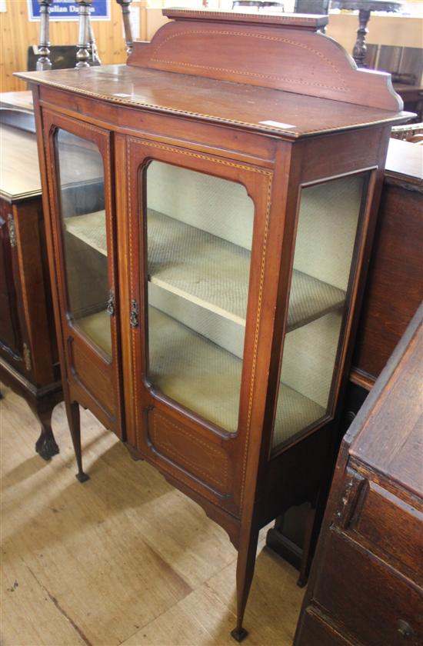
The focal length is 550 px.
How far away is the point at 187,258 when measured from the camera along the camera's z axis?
1167mm

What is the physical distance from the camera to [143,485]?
1.81 m

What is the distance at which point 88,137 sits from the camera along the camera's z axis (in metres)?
1.12

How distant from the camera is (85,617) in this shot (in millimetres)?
1413

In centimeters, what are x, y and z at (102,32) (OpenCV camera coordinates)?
(-112, -299, 564)

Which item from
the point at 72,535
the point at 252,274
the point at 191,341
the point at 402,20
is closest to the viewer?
the point at 252,274

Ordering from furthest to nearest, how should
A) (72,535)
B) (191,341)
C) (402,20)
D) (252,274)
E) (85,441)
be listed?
1. (402,20)
2. (85,441)
3. (72,535)
4. (191,341)
5. (252,274)

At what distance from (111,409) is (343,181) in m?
0.85

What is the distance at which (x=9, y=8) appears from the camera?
479cm

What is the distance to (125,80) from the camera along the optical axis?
116 cm

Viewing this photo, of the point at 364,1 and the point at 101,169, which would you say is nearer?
the point at 101,169

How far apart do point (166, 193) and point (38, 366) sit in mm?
899

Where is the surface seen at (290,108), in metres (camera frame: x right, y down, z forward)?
(0.13, -0.35, 0.90)

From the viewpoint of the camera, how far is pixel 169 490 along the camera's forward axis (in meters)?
1.80

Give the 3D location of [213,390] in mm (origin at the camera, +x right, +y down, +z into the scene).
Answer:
(4, 149, 1217)

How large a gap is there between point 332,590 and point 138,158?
0.82 metres

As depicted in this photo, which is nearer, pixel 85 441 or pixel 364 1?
pixel 85 441

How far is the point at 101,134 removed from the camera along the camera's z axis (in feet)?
3.49

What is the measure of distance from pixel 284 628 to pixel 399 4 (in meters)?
3.79

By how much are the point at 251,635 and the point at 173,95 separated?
4.17ft

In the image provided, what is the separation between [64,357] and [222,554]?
2.40ft

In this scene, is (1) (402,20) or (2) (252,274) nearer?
(2) (252,274)

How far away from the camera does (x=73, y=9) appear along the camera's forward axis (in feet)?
17.5
